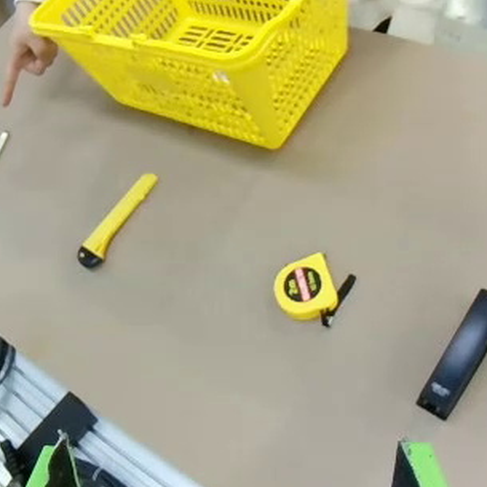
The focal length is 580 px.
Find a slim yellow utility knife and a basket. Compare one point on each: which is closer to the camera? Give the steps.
Slim yellow utility knife: at (93, 251), depth ~ 70.4 cm
Basket: at (206, 16), depth ~ 80.1 cm
Depths: 70.4 < 80.1
Closer to the camera: slim yellow utility knife
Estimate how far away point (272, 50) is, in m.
0.524
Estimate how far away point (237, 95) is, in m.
0.569
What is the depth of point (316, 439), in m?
0.533
